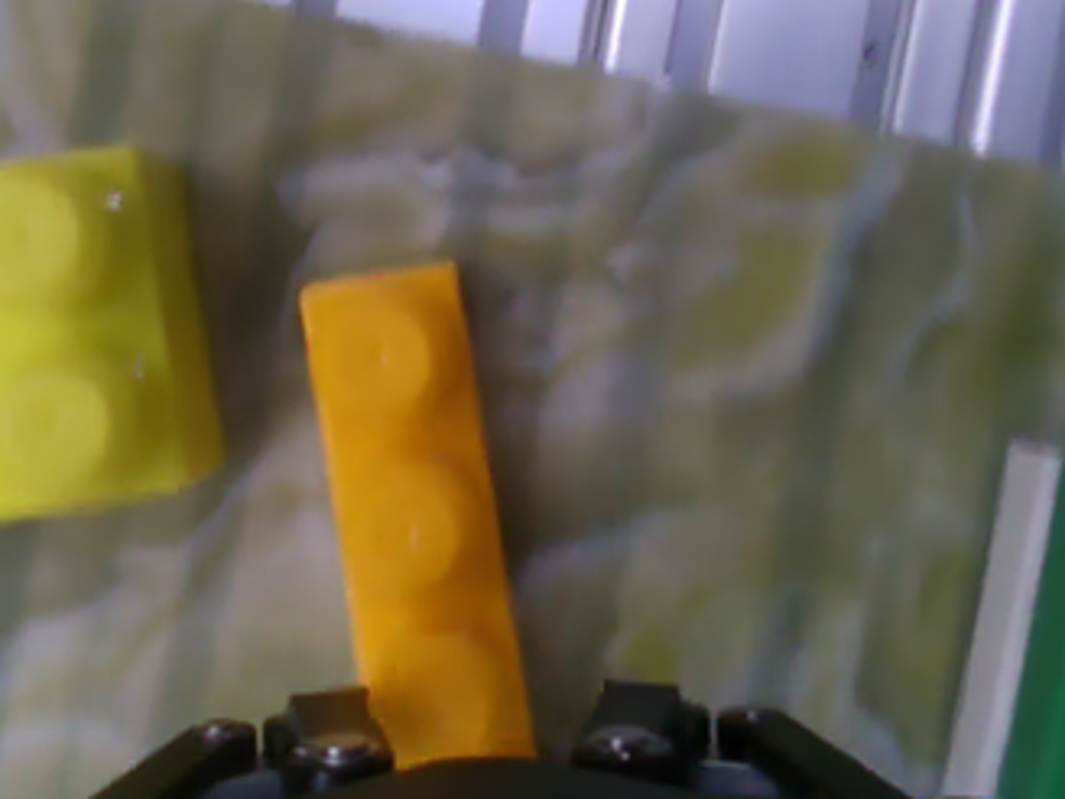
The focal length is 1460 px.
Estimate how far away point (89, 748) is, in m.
0.304
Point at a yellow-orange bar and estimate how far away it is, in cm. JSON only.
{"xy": [388, 345], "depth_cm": 26.9}
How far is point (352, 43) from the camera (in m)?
0.306
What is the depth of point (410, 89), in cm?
30.6
